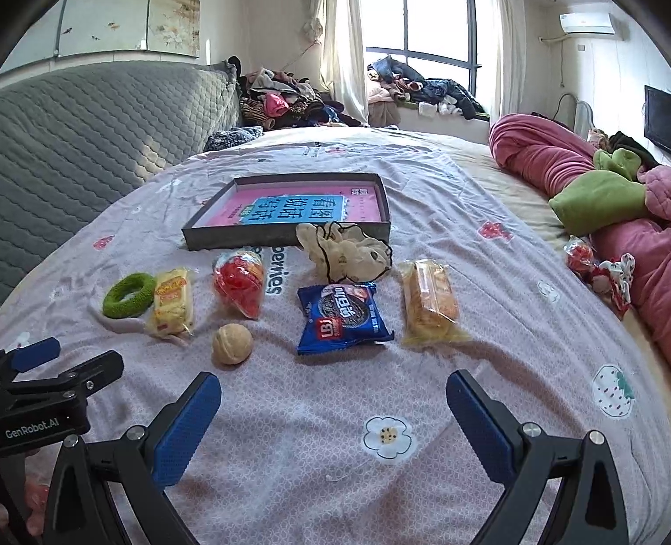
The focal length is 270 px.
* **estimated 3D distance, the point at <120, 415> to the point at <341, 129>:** 1.68 m
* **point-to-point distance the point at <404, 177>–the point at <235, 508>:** 0.63 m
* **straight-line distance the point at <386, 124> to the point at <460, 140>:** 1.32 m
